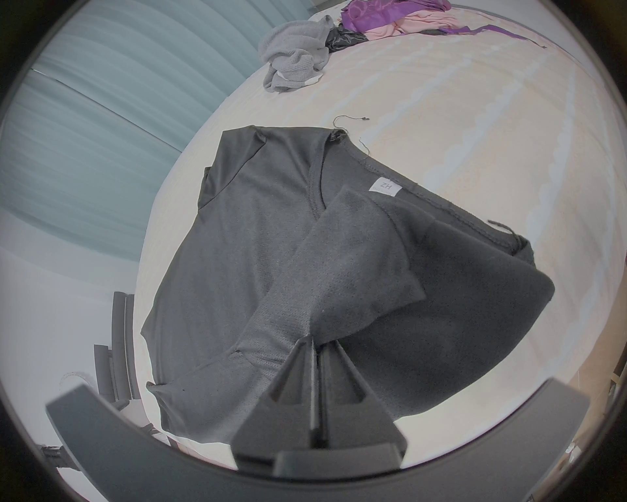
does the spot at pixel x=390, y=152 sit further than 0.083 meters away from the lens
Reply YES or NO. YES
